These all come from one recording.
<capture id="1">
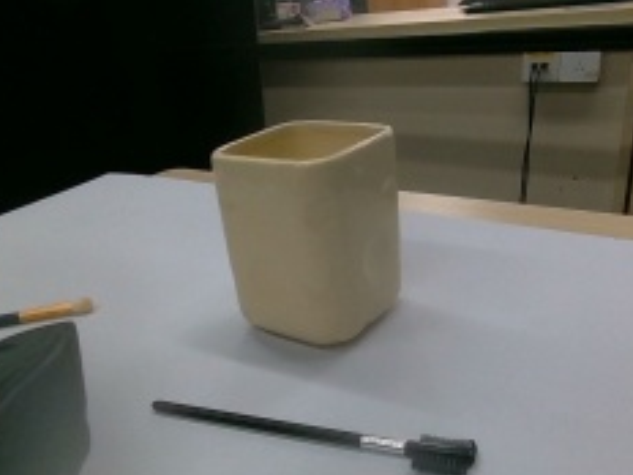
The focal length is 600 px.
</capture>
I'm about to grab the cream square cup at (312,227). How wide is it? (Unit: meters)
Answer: Around 0.095 m.
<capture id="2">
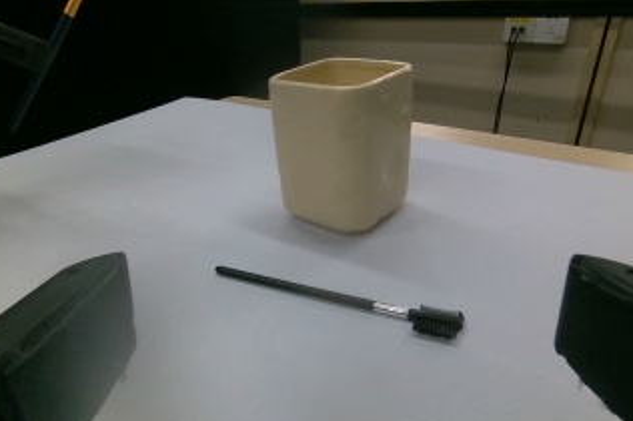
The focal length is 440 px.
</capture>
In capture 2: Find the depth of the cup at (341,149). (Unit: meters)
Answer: Around 0.283 m.
